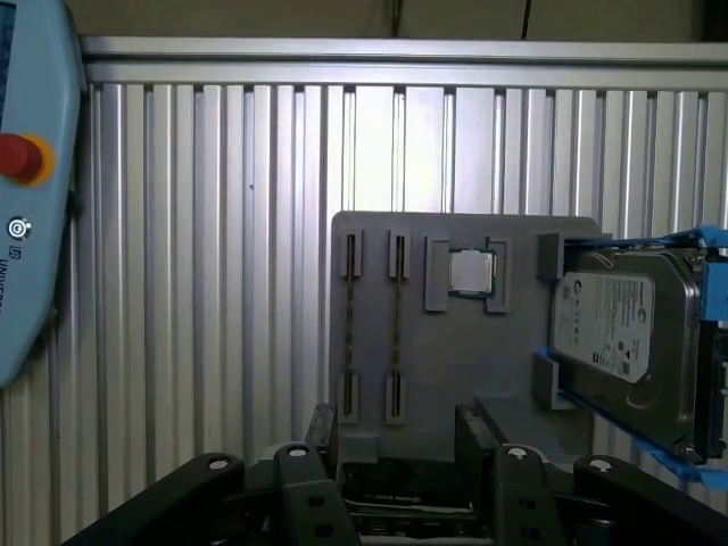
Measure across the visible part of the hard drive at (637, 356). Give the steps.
Physical size ~ 10.2 cm
Edges: (636, 435), (640, 246)
Size in the image = sqrt((640 - 636)**2 + (435 - 246)**2) = 189 px
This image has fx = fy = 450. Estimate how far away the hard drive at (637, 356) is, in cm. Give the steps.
Depth = focal length * physical size / size in the image = 450 * 10.2 / 189 = 24.3 cm
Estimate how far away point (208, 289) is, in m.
0.357
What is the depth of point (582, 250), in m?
0.299
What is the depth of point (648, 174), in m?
0.352
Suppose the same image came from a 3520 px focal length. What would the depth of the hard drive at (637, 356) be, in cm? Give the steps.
Depth = focal length * physical size / size in the image = 3520 * 10.2 / 189 = 190.0 cm
